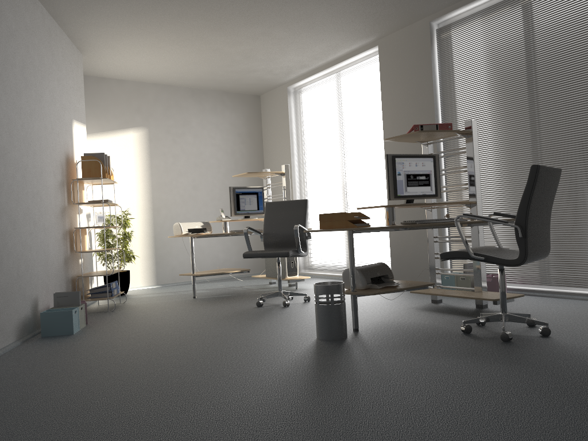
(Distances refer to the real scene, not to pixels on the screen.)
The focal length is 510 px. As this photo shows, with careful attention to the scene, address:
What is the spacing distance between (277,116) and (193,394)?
627 cm

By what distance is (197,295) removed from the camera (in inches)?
242

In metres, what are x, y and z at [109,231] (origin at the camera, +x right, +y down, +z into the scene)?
(-2.33, 0.14, 6.46)

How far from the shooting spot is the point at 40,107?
4.62m

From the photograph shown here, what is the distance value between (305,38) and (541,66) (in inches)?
104

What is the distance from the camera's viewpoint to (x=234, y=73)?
23.8 feet

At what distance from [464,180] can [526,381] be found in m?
3.36

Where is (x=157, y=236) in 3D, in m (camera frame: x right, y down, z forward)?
(-2.00, 0.24, 7.44)

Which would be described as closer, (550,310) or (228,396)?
(228,396)

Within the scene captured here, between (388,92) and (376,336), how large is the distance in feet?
12.0

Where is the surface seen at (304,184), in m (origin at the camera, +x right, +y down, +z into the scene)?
(0.16, -0.56, 7.78)

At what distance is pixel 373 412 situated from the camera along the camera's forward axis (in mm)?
2055

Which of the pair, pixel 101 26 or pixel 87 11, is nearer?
pixel 87 11

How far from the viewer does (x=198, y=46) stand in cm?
613

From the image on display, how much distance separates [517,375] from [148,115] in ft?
20.9

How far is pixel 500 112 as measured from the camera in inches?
198

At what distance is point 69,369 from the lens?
2996 millimetres

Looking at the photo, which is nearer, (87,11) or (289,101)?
(87,11)

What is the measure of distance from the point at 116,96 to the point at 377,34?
3.71m

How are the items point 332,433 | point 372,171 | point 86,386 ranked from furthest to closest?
1. point 372,171
2. point 86,386
3. point 332,433

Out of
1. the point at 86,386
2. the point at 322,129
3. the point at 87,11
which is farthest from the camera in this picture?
the point at 322,129

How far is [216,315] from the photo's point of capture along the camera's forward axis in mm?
4614

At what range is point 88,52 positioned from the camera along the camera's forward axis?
6115 mm
